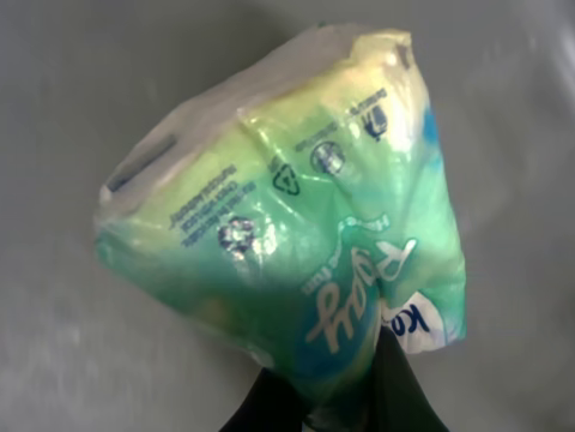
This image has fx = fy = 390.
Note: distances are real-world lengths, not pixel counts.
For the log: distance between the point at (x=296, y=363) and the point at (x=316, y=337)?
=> 5 millimetres
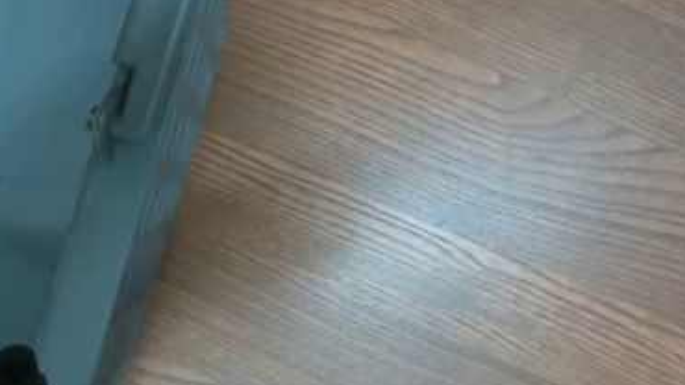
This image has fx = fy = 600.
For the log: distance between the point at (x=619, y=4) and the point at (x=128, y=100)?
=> 414 millimetres
